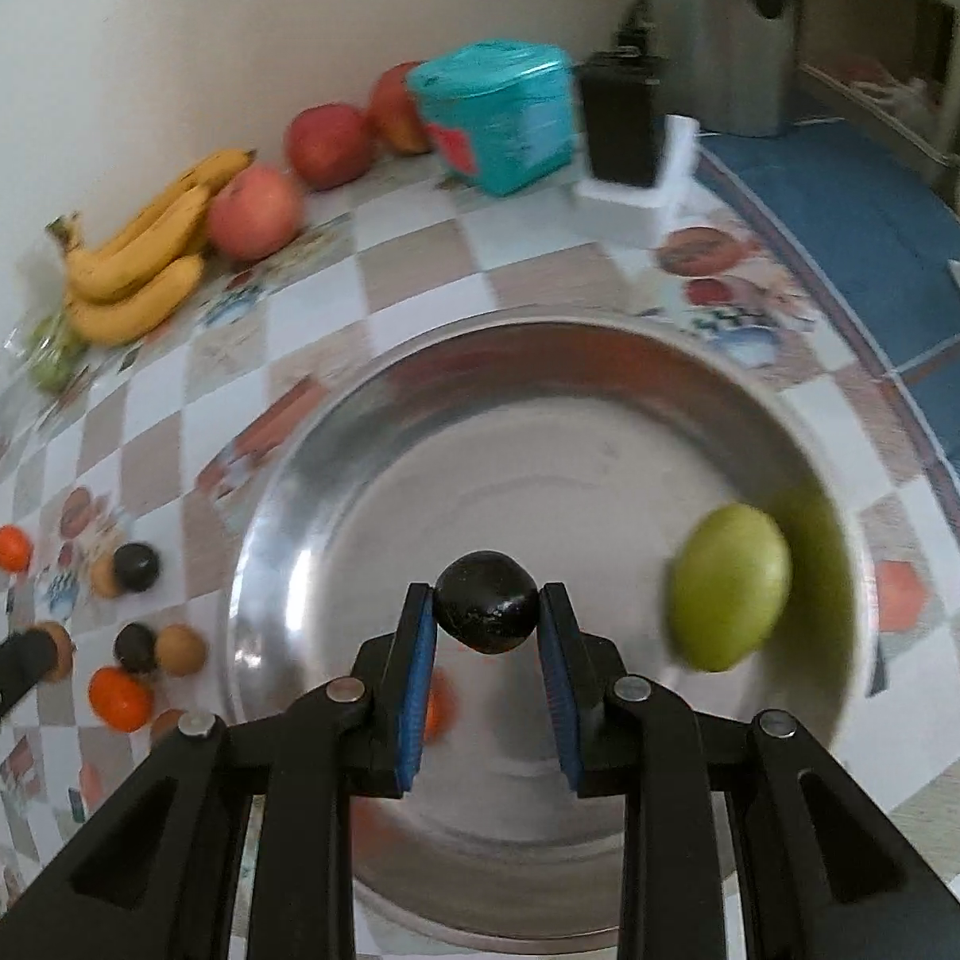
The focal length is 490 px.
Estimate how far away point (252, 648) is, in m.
0.17
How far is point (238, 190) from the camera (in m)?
0.27
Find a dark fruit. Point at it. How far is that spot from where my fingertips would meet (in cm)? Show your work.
Where the fingertips would meet: pixel (484, 608), depth ≈ 12.9 cm
Dark fruit: pixel (485, 595), depth ≈ 11.4 cm
Ahead = object depth − fingertip depth = 11.4 − 12.9 = -1.5 cm
Right of the fingertips ≈ 0.0 cm
Down from the fingertips ≈ -0.7 cm
Straight-line distance = √(ahead² + right² + down²) = √((-1.5)² + 0.0² + (-0.7)²) = 1.7 cm
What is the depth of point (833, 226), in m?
0.21
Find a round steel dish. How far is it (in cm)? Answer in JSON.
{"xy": [564, 441], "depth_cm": 19.8}
